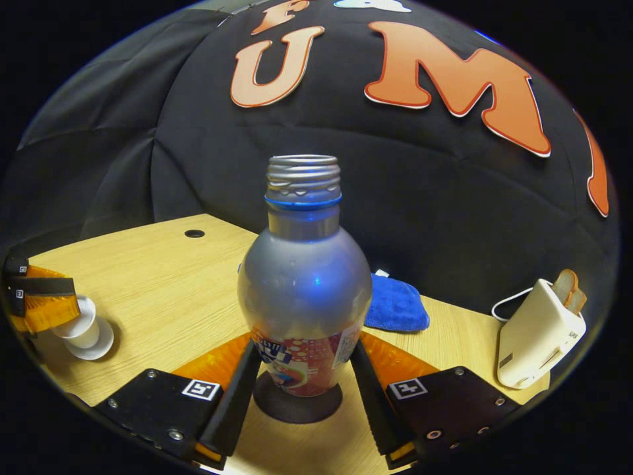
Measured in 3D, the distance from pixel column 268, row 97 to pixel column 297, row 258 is 19.9 inches.
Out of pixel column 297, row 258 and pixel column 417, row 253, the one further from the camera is pixel column 417, row 253.
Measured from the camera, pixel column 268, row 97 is 15.4 inches away.
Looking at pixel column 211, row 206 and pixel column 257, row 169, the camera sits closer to pixel column 257, row 169.
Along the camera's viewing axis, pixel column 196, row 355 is 6.7 inches out.
